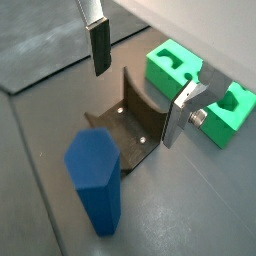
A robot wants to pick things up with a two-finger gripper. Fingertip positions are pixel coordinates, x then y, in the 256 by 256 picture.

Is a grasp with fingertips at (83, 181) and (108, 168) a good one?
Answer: No

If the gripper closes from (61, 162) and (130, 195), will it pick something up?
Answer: Yes

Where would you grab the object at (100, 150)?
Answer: [[62, 190], [127, 160]]

